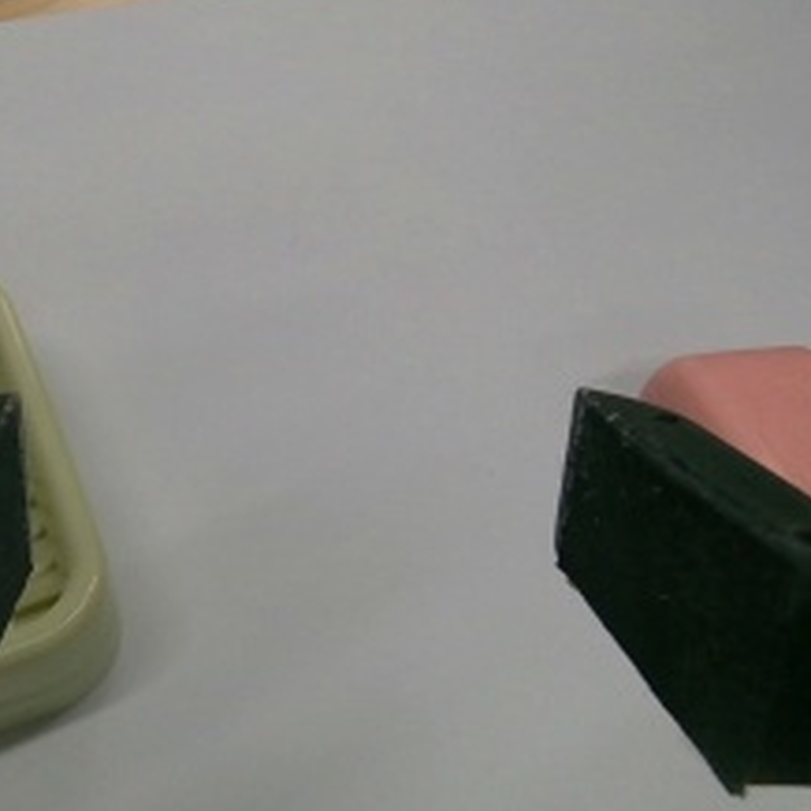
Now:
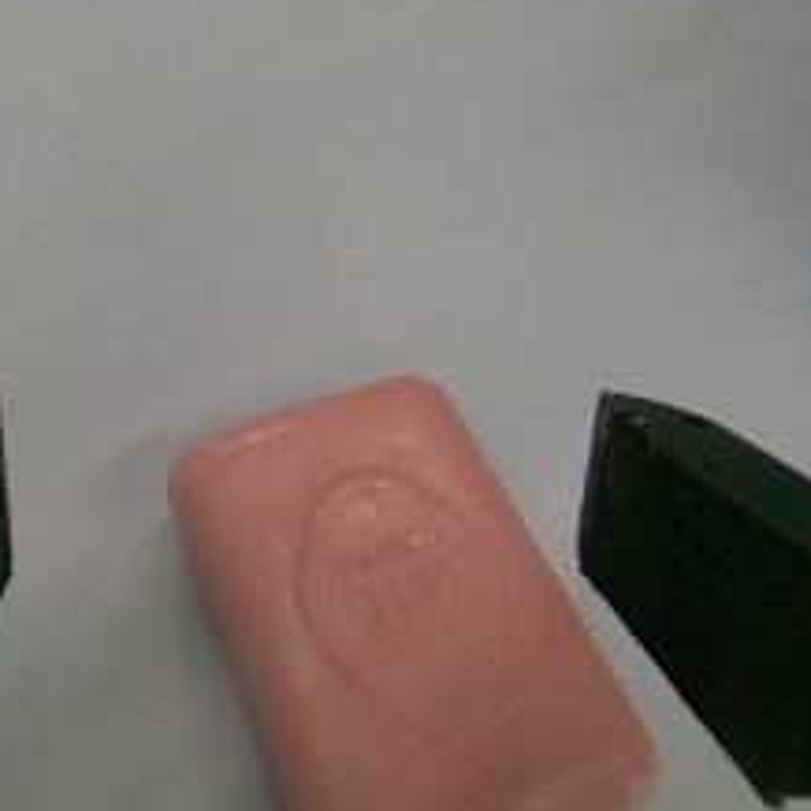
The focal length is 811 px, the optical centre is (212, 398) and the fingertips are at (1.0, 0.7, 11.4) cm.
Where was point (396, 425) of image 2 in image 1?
[793, 369]
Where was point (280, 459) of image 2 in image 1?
[731, 373]
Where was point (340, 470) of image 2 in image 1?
[765, 385]
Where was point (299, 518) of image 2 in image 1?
[750, 403]
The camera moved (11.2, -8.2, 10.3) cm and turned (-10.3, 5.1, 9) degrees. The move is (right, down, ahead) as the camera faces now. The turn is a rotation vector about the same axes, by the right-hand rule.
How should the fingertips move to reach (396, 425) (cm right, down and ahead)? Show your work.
In image 1: (793, 369)
Lens distortion: small
Without the rotation = (793, 369) rotated by (10.3, -5.1, -9) degrees = (684, 143)
Parallax in x = 684 - 396 = 288 px
Pixels from centre = 684 - 212 = 472 px
Depth = (focal length · move right - pixels from centre · move ahead) / parallax = (811 · 11.2 - 472 · 10.3) / 288 = (9083.2 - 4861.6) / 288 = 4221.6 / 288 = 14.7 cm
Right of the camera = (x - centre x) · depth / focal length = (396 - 212) · 14.7 / 811 = 3.3 cm
Down from the camera = (y - centre y) · depth / focal length = (425 - 398) · 14.7 / 811 = 0.5 cm
From the fingertips = (right, down, depth) - fingertips = (3.3, 0.5, 14.7) - (1.0, 0.7, 11.4) = (2.3, -0.2, 3.3) cm
Between the fingers? no
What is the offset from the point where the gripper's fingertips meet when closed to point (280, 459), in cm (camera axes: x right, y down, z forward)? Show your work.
In image 1: (731, 373)
Lens distortion: small
Without the rotation = (731, 373) rotated by (10.3, -5.1, -9) degrees = (627, 156)
Parallax in x = 627 - 280 = 347 px
Pixels from centre = 627 - 212 = 415 px
Depth = (focal length · move right - pixels from centre · move ahead) / parallax = (811 · 11.2 - 415 · 10.3) / 347 = (9083.2 - 4274.5) / 347 = 4808.7 / 347 = 13.9 cm
Right of the camera = (x - centre x) · depth / focal length = (280 - 212) · 13.9 / 811 = 1.2 cm
Down from the camera = (y - centre y) · depth / focal length = (459 - 398) · 13.9 / 811 = 1.0 cm
From the fingertips = (right, down, depth) - fingertips = (1.2, 1.0, 13.9) - (1.0, 0.7, 11.4) = (0.2, 0.3, 2.5) cm
Between the fingers? no
